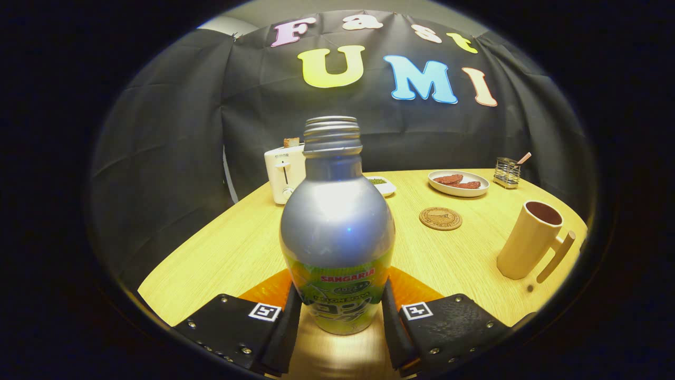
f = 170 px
### Please tell me the depth of the surface at 211,112 as seen from the camera. Measure in cm.
54.6

### Which is nearer in depth, the surface at 429,191 or the surface at 277,261?
surface at 277,261

### what is distance of the surface at 438,264 to the camera
Measure in cm.
18.1

### Depth of the surface at 213,183 from the viewer (cm)?
64.2

### Work out how far the surface at 372,291 is from the camera's viewpoint. Measure in cm.
8.8

